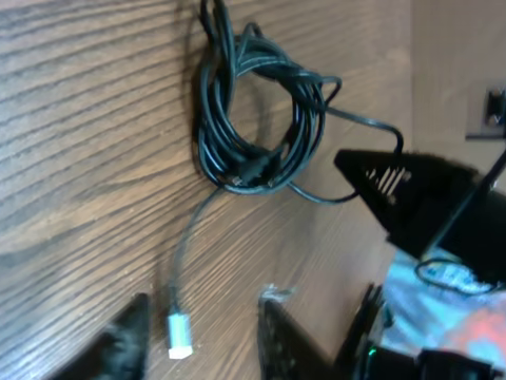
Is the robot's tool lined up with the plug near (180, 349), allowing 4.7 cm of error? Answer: nope
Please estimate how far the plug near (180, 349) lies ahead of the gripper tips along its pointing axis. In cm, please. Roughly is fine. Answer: 7
